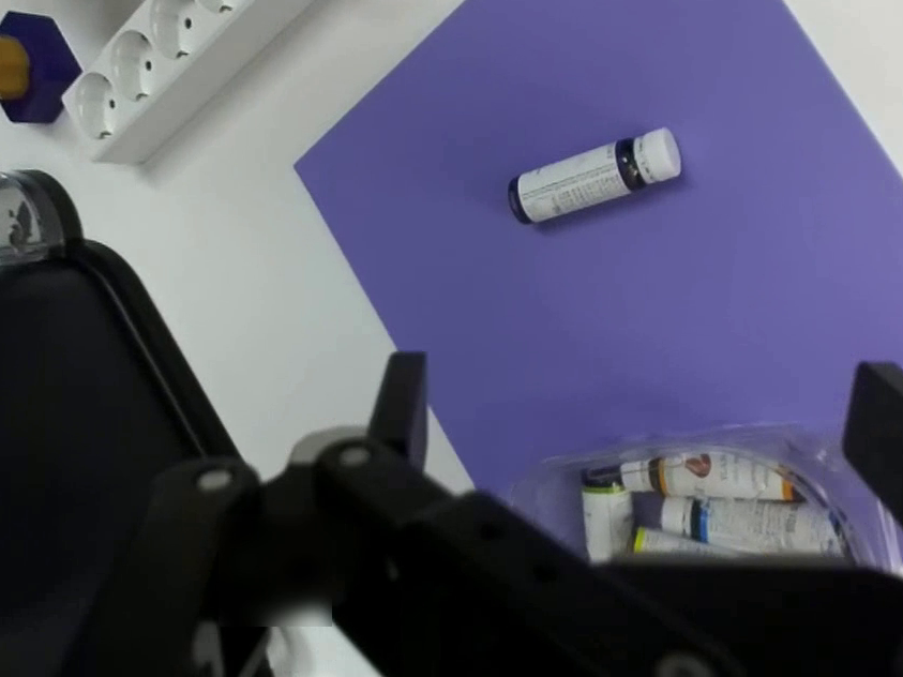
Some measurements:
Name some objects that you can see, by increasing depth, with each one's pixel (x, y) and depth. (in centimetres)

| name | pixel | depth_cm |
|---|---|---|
| clear plastic container | [791, 470] | 34.0 |
| small white bottle | [747, 526] | 34.3 |
| small white bottle | [718, 471] | 34.9 |
| small white bottle | [625, 167] | 35.0 |
| small white bottle | [646, 541] | 36.6 |
| small white bottle | [607, 508] | 38.0 |

